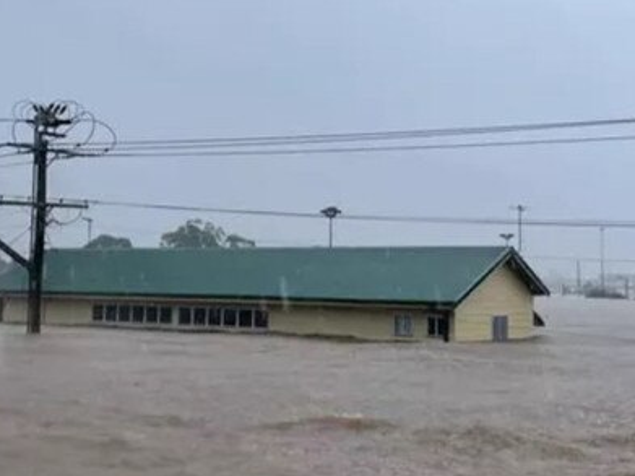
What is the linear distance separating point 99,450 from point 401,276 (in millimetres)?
30117

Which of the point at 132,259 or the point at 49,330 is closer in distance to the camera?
the point at 49,330

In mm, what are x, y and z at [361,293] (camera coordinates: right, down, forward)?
(1796, 2270, 40298)

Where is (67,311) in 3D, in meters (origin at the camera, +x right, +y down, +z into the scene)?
(-12.81, 3.75, 50.10)

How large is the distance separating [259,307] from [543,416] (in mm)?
27845

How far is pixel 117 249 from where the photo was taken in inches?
2206

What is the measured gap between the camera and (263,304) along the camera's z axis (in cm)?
4324

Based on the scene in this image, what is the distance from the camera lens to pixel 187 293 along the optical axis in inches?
1776

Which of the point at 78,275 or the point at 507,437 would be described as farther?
the point at 78,275

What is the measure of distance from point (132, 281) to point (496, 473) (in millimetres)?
39194

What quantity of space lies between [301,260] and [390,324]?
902cm

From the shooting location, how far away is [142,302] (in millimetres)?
47158

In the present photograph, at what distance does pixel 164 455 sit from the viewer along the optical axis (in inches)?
471

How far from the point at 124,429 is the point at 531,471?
5.86 m

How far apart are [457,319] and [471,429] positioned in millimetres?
23924

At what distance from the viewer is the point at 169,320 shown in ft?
152

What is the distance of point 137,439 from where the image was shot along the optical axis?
1313cm

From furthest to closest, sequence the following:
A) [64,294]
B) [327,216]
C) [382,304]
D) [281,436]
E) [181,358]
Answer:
[327,216] > [64,294] > [382,304] > [181,358] > [281,436]

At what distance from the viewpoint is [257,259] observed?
161 ft

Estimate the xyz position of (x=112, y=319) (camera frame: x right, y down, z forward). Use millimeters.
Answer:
(-10071, 4001, 48163)

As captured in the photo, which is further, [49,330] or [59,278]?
[59,278]

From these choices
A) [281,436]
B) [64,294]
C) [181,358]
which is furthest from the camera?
[64,294]

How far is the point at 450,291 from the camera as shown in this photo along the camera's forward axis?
1516 inches
